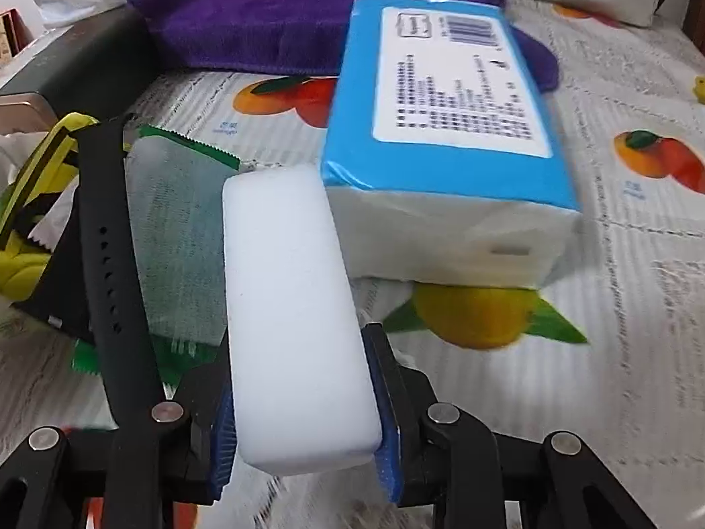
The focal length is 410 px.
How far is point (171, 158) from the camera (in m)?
0.174
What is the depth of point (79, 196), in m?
0.149
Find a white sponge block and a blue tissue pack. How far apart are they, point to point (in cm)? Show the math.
White sponge block: pixel (305, 413), depth ≈ 8.0 cm
Blue tissue pack: pixel (444, 174), depth ≈ 12.4 cm
Offset across the image ≈ 7.1 cm
Depth offset = 12.4 − 8.0 = 4.4 cm
Total distance = √(offset across the image² + depth offset²) = √(7.1² + 4.4²) = 8.4 cm
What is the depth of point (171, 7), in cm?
39.5
